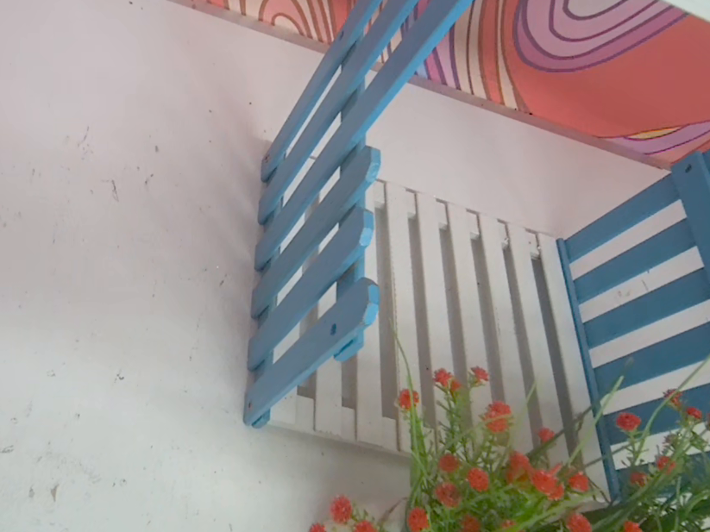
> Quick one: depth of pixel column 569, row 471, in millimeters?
289 millimeters
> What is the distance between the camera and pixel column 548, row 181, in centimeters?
66.4 centimeters
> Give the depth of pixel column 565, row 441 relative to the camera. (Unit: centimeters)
50.5 centimeters
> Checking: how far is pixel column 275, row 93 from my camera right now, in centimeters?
52.3 centimeters
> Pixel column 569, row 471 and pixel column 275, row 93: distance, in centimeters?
36.6 centimeters
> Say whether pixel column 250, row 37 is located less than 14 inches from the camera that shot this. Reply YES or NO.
NO
